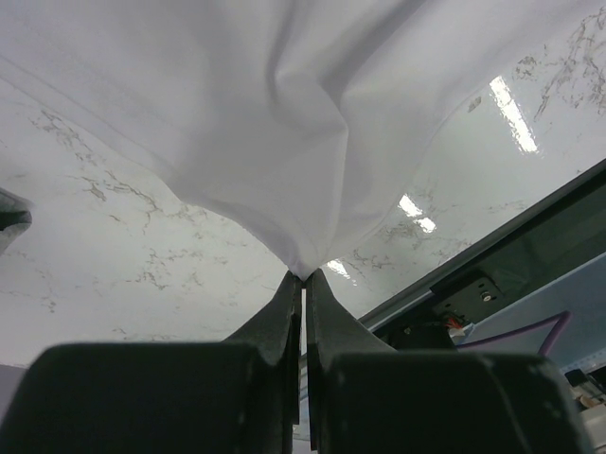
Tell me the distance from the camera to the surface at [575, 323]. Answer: around 52.2 cm
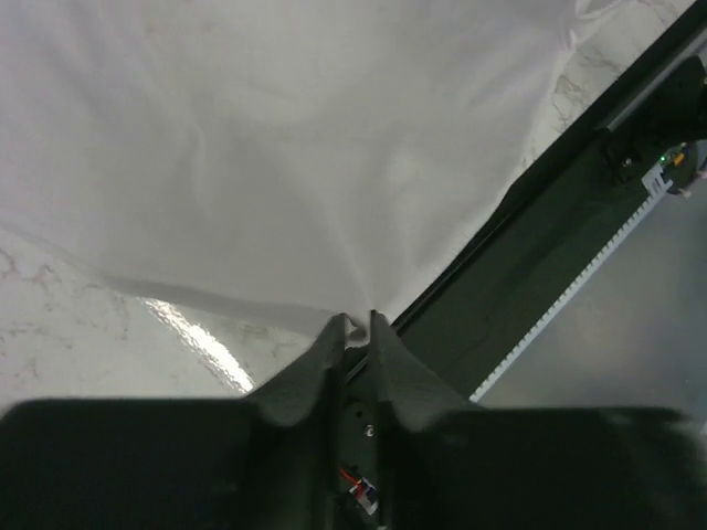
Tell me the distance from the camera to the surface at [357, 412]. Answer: around 43.1 cm
